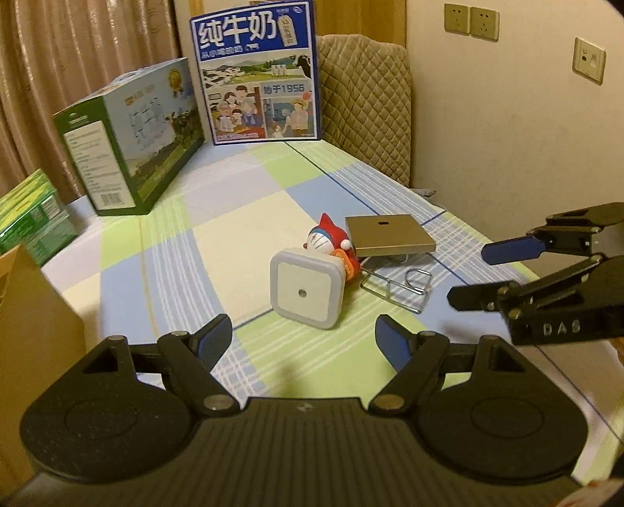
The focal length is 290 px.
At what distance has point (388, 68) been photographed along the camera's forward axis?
656mm

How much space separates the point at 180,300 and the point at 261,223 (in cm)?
14.5

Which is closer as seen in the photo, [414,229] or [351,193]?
[414,229]

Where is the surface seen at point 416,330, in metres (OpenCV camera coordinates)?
(0.103, 0.077, 0.248)

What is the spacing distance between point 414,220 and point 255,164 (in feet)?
0.965

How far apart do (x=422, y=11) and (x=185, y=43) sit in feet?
3.042

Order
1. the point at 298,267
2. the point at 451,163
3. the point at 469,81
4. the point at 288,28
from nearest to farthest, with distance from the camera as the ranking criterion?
the point at 298,267 < the point at 288,28 < the point at 469,81 < the point at 451,163

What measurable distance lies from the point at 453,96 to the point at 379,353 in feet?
2.599

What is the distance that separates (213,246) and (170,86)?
0.327 metres

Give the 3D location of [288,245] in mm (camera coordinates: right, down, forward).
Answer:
(-20, -3, 342)

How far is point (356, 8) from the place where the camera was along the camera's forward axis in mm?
562

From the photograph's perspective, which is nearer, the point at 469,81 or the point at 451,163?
the point at 469,81

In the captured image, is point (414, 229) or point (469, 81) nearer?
point (414, 229)

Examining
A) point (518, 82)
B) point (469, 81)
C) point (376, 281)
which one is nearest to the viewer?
point (376, 281)

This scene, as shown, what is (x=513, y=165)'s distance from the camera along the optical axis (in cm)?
62.5

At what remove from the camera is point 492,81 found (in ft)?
1.834

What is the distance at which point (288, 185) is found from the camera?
0.436 m

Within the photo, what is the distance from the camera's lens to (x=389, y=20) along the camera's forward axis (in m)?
0.631

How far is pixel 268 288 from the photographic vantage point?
298 millimetres

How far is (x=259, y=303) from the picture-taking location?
0.285 m

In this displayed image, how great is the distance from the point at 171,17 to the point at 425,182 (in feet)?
4.201

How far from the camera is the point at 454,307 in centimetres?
18.0

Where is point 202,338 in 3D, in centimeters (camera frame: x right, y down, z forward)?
(-3.9, 3.5, 10.3)
